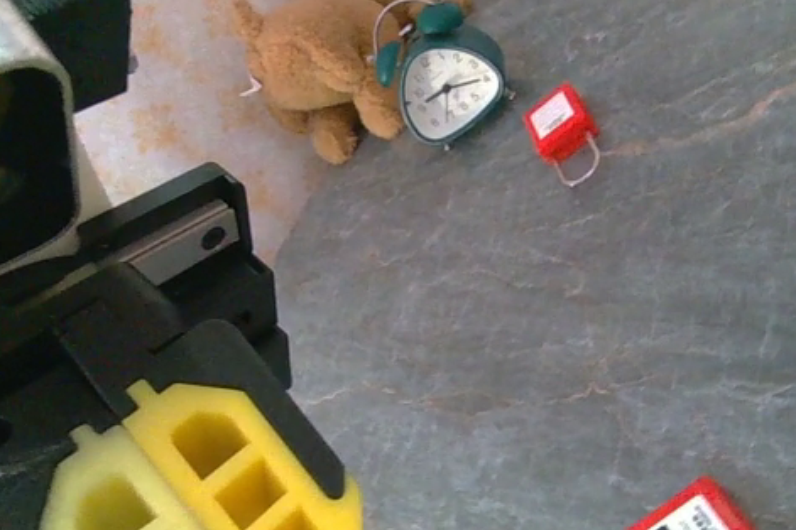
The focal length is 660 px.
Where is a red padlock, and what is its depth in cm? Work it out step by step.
Location: (563, 125)
Endpoints: (539, 155), (591, 120)
Apparent size = √((591 - 539)² + (155 - 120)²) = 63 px
Actual size ≈ 3.9 cm
Distance = focal length × actual size / apparent size = 660 × 3.9 / 63 = 40.9 cm
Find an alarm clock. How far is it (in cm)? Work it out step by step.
Location: (450, 64)
Endpoints: (399, 91), (478, 30)
Apparent size = √((478 - 399)² + (91 - 30)²) = 100 px
Actual size ≈ 7.5 cm
Distance = focal length × actual size / apparent size = 660 × 7.5 / 100 = 49.5 cm
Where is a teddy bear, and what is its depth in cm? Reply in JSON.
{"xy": [311, 48], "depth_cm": 58.6}
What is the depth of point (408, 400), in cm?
46.4
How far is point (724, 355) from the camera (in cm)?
31.6
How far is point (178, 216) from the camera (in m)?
0.139
